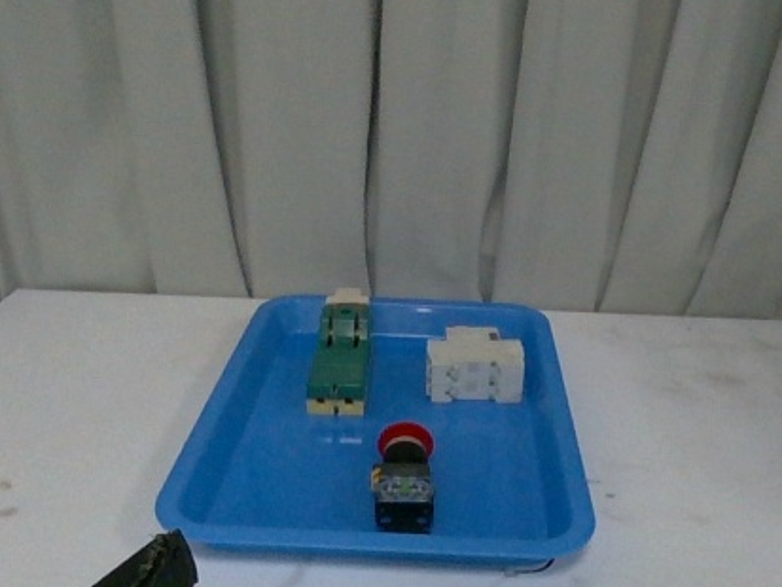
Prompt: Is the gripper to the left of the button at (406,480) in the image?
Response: no

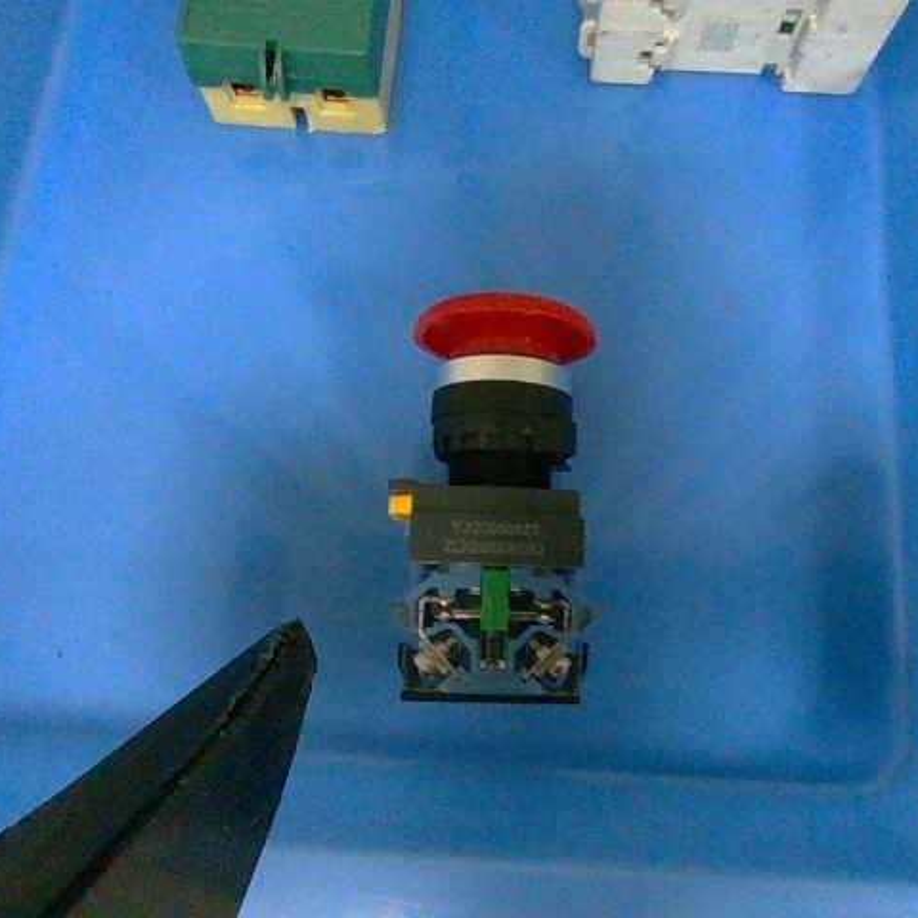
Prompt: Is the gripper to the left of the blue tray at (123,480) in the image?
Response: no

